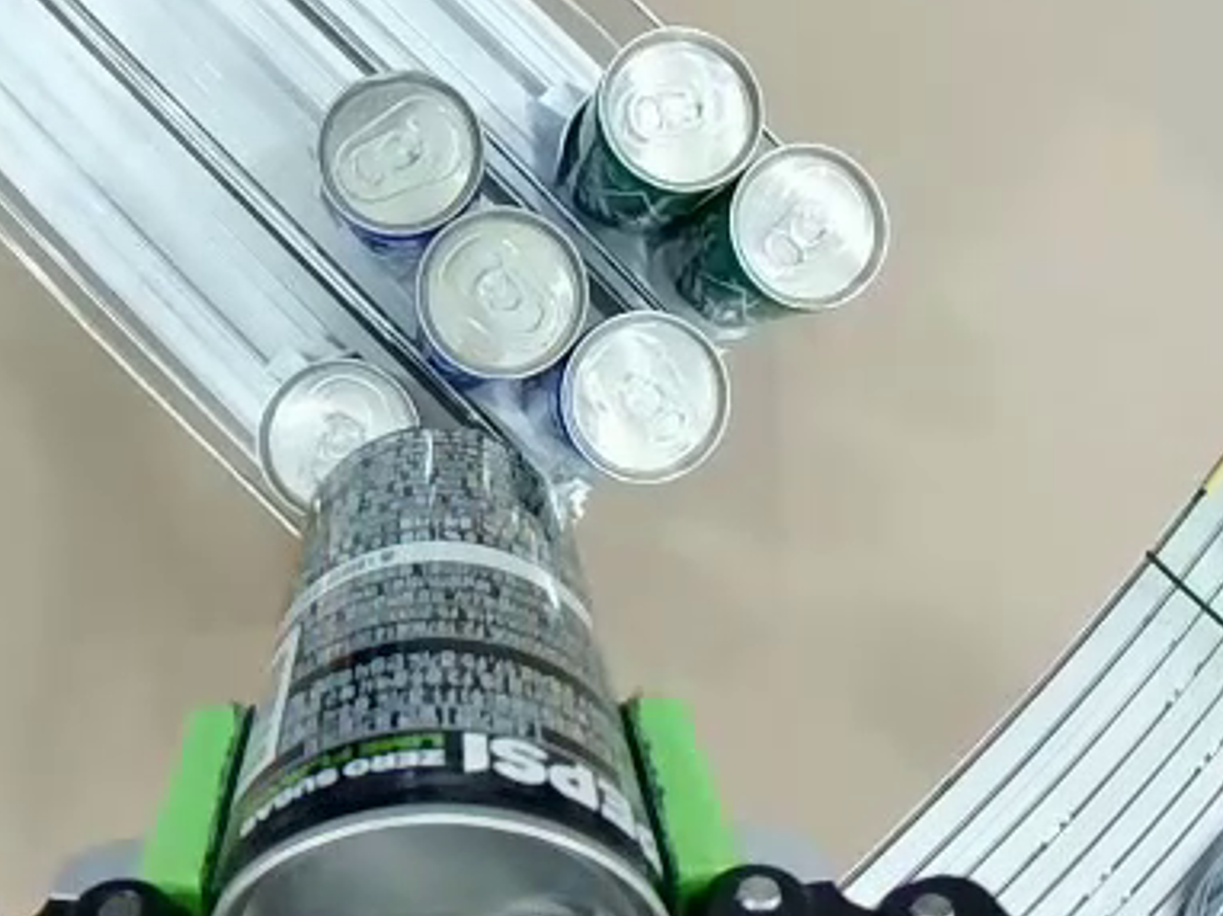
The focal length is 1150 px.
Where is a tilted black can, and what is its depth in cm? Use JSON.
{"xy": [430, 619], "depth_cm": 13.3}
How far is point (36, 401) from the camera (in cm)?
48.2
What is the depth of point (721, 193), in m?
0.352
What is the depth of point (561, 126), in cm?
47.2
